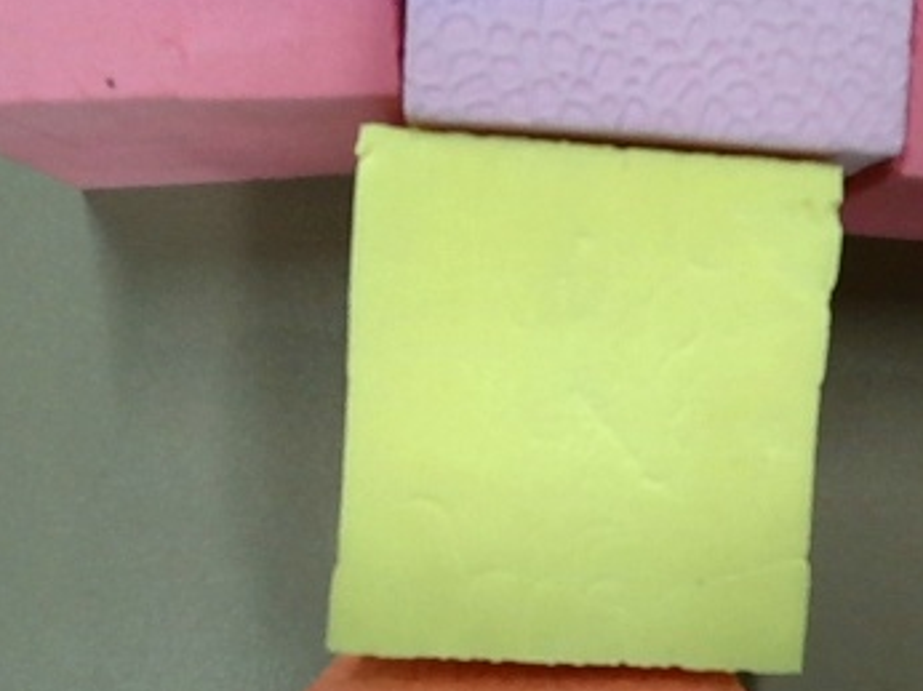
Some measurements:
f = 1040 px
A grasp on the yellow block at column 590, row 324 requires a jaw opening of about 0.057 metres.
